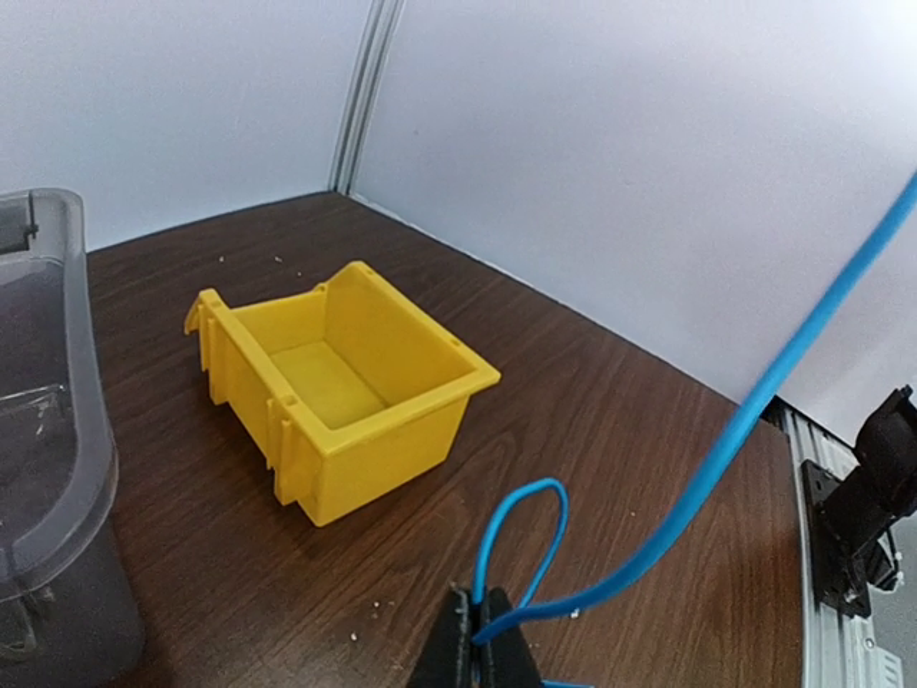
Distance to the camera of the grey bin at x=59, y=455, compared with the yellow bin at x=348, y=386: closer.
direction to move the grey bin at x=59, y=455 to reach the yellow bin at x=348, y=386, left or right: right
